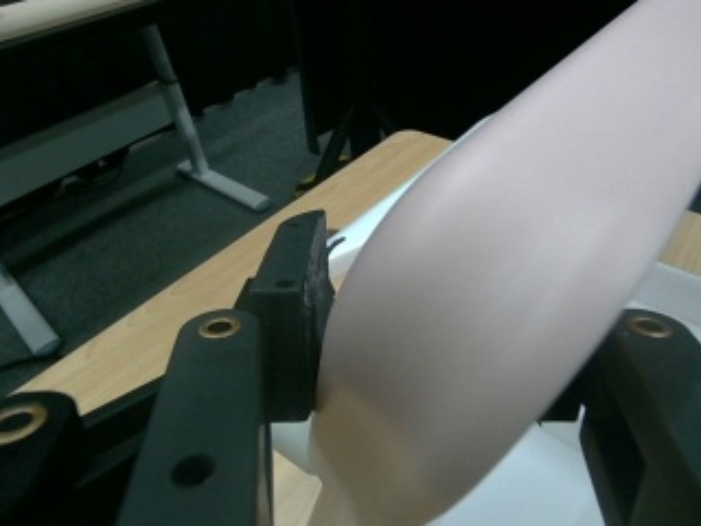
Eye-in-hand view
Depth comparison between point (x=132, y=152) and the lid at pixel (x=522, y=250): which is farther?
Point (x=132, y=152)
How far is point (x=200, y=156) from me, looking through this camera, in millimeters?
Approximately 1836 mm
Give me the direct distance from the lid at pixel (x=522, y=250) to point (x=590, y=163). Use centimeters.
Approximately 1.5 cm
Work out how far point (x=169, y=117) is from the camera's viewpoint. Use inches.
Approximately 68.8 in
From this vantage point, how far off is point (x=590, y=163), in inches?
Approximately 2.4 in
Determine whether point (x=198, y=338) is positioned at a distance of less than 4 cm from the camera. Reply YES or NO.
NO
